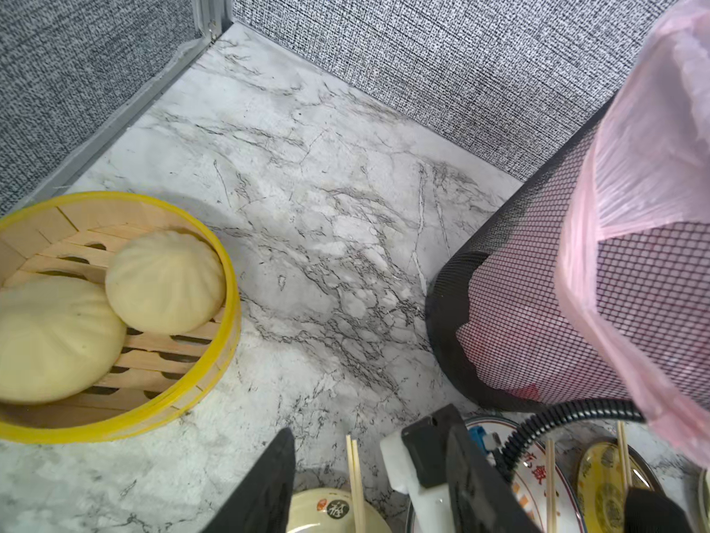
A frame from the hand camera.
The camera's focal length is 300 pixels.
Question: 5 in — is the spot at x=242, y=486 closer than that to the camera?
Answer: yes

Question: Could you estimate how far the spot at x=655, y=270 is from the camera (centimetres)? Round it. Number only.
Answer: 14

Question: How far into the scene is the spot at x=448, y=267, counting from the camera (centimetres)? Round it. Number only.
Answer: 34

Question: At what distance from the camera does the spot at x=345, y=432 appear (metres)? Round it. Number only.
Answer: 0.27

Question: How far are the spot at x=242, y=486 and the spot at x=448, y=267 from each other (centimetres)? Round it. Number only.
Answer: 30

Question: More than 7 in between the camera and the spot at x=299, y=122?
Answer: yes

